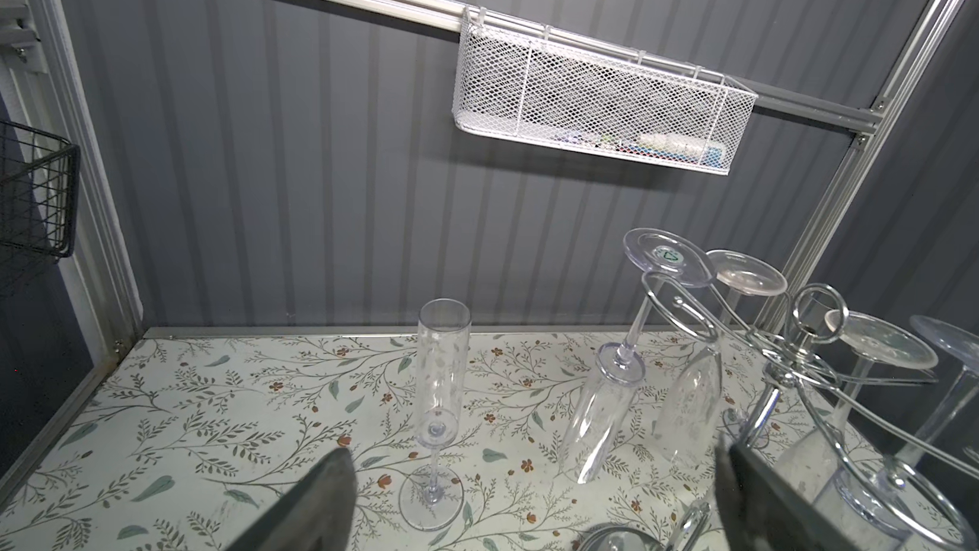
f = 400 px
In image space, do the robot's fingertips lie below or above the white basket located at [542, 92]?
below
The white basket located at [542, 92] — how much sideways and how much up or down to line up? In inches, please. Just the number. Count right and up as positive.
[+0.5, +0.9]
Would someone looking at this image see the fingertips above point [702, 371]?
no
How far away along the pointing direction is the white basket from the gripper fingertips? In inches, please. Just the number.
16.7
